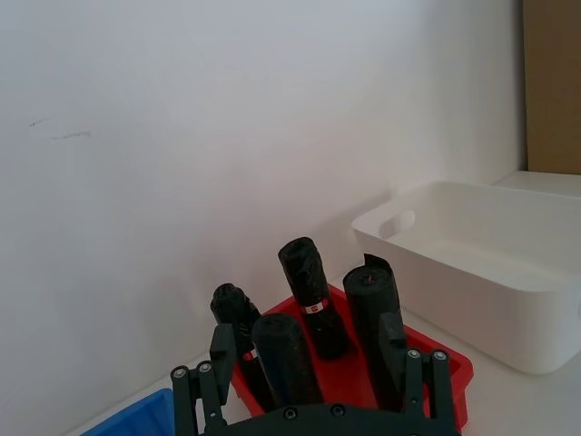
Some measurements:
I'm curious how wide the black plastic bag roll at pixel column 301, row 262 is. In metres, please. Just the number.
0.037
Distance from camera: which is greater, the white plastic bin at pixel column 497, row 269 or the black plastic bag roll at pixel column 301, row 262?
white plastic bin
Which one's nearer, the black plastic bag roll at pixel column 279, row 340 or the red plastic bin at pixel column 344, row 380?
black plastic bag roll
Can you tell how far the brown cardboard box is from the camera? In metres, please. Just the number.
0.692
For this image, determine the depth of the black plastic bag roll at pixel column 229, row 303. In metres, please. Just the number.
0.355
